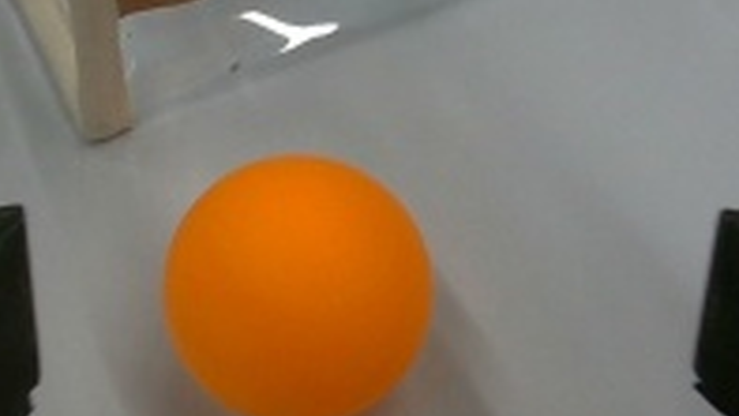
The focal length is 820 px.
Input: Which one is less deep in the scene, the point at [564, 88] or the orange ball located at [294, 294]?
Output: The orange ball located at [294, 294].
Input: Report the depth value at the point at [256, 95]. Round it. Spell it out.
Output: Seventeen centimetres.
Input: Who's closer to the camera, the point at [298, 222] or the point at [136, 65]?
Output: The point at [298, 222].
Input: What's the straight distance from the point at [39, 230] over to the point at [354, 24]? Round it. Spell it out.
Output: Eight centimetres.
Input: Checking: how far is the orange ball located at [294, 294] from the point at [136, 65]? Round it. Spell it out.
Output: Nine centimetres.
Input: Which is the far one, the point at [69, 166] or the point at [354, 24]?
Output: The point at [354, 24].
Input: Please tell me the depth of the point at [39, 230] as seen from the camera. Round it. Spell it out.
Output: Fifteen centimetres.
